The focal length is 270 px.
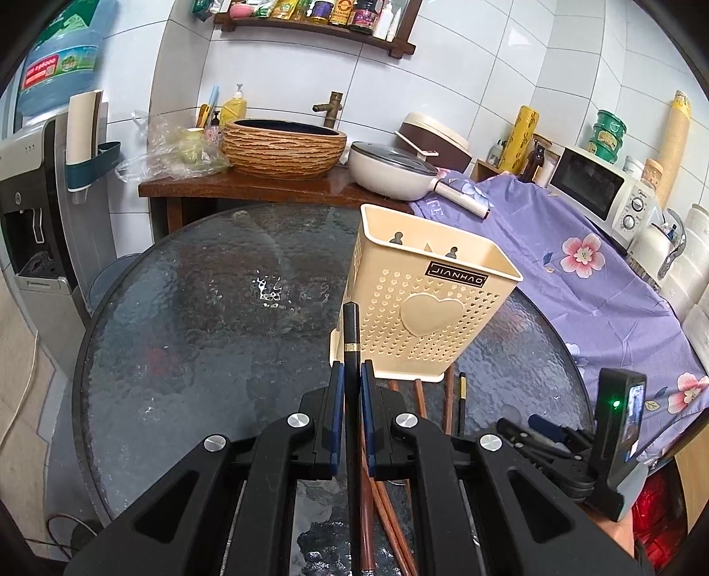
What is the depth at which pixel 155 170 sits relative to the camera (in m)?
0.53

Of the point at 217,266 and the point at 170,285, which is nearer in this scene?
the point at 170,285

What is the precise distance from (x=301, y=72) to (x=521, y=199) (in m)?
0.97

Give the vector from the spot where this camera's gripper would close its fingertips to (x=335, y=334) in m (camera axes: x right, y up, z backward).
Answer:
(-0.020, -0.006, -0.175)

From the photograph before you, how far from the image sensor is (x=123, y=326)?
23.0 cm

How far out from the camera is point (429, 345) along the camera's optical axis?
0.830 ft

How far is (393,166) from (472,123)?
0.71m

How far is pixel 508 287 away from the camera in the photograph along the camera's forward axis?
20.4 cm

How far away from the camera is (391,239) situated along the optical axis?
24.7cm

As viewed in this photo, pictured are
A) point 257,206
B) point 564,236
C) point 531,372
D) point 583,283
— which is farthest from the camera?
point 564,236

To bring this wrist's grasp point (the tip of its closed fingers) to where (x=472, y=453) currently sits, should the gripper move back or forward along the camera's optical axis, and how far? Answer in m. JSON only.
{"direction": "back", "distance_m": 0.068}

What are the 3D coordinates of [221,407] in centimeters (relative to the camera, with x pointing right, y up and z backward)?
(-11.9, -9.8, -21.0)

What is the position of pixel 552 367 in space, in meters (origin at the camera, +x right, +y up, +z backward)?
(0.342, -0.120, -0.366)

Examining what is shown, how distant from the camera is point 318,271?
0.41m

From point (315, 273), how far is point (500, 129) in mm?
1275

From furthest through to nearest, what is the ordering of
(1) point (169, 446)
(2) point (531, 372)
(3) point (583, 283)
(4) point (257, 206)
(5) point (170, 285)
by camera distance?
1. (3) point (583, 283)
2. (4) point (257, 206)
3. (2) point (531, 372)
4. (5) point (170, 285)
5. (1) point (169, 446)

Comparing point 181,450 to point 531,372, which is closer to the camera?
point 181,450

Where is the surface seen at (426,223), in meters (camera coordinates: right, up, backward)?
(0.067, 0.068, -0.238)

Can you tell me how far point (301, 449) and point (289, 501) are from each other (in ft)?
0.06

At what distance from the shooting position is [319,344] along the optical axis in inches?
11.78

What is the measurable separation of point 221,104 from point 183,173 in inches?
18.01

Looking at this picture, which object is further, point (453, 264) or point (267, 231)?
point (267, 231)

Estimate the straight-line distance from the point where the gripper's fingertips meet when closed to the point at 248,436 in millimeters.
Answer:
140

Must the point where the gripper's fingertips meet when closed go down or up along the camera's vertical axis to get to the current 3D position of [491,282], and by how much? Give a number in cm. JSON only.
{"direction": "up", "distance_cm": 4.8}

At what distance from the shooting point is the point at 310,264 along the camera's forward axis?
41.6 cm

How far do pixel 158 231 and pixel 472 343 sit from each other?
896mm

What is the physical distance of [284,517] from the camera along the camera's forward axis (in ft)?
0.14
